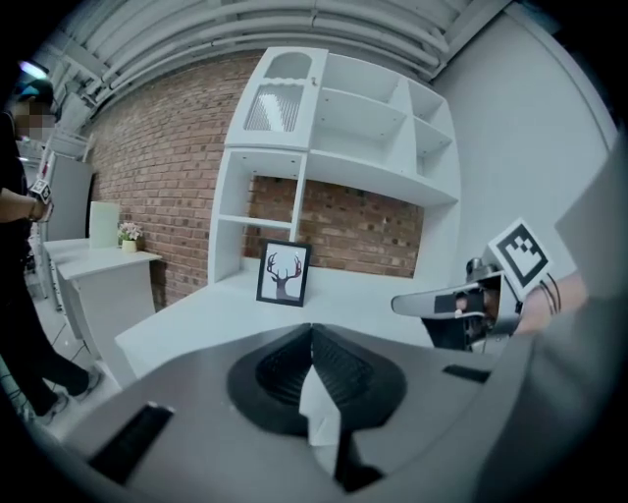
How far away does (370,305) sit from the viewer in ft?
1.765

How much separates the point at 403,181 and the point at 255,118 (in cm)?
61.6

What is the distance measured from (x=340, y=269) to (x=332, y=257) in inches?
3.23

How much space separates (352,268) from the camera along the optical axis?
82.4 cm

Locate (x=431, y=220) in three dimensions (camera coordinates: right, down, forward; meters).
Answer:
(0.655, -0.172, 0.676)

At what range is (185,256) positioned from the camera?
2.477ft

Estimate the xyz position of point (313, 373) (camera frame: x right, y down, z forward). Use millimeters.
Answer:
(3, 211, 213)

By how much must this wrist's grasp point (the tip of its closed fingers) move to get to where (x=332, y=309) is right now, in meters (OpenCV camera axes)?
(0.059, 0.139, 0.357)

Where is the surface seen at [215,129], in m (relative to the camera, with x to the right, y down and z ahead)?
(-0.609, -0.775, 0.675)

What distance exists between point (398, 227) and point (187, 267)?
1.324 m

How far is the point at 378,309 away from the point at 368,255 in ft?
1.275

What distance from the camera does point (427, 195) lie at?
22.09 inches

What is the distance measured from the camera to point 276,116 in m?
0.418

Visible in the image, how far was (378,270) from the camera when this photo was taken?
0.837m

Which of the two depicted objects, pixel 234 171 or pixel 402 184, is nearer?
pixel 234 171

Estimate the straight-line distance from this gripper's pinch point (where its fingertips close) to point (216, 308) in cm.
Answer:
37.2

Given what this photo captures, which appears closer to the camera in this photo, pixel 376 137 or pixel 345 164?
pixel 345 164

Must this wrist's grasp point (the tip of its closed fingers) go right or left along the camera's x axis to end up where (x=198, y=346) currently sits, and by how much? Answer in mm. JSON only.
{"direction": "left", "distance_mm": 221}

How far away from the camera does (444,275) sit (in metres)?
0.553

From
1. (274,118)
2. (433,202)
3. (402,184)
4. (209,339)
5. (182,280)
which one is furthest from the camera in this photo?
(182,280)

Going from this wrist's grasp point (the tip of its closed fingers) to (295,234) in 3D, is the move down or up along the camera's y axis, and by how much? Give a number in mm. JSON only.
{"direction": "up", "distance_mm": 111}

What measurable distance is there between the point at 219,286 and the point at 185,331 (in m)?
0.253

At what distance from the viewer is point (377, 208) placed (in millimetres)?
796

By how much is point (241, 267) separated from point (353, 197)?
0.701m

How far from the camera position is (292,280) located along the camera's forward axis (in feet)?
1.506

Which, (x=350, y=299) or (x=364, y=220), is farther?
(x=364, y=220)

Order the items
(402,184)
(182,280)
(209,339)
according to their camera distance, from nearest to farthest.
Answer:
(209,339), (402,184), (182,280)
